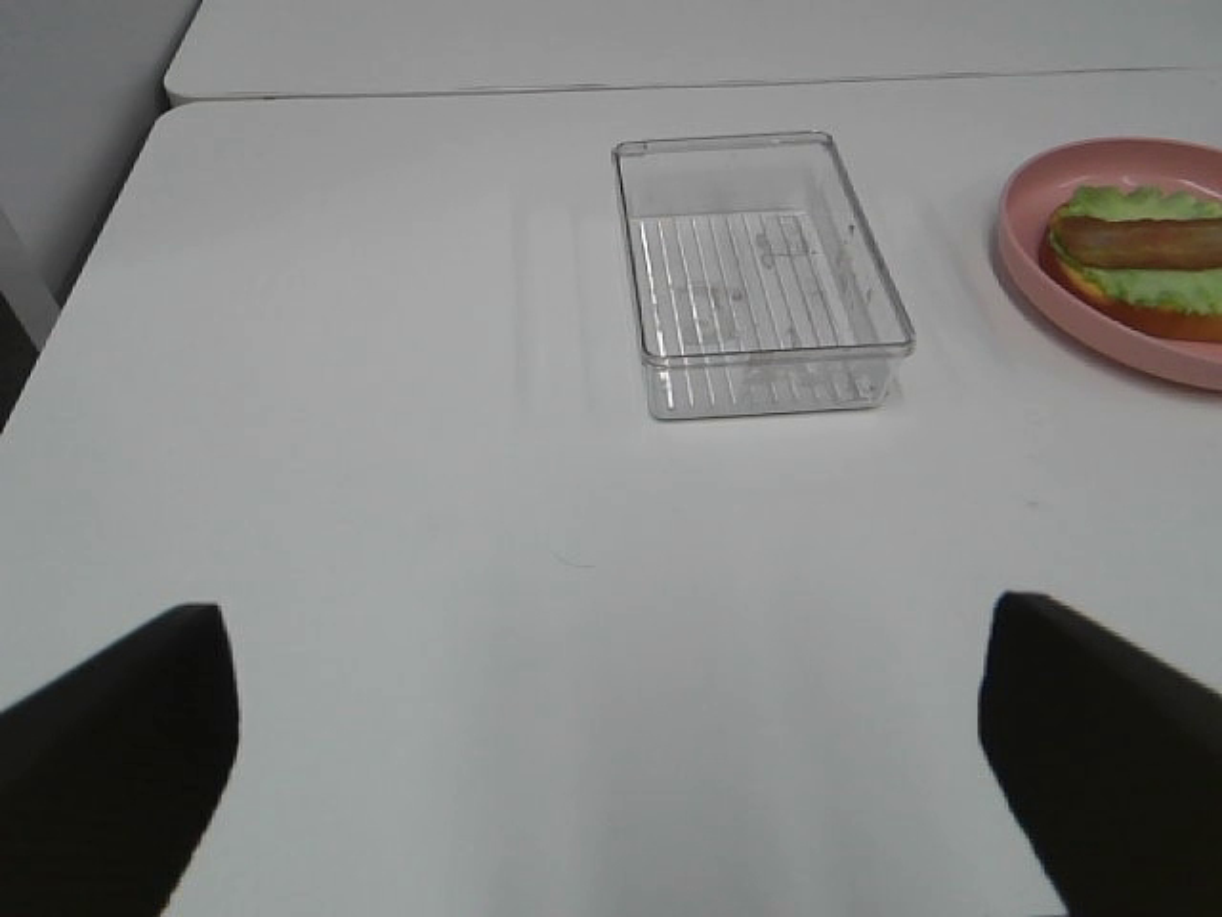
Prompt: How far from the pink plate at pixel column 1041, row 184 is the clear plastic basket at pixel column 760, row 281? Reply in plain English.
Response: roughly 19.5 centimeters

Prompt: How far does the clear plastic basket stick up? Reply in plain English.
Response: I'd say 4.2 centimeters.

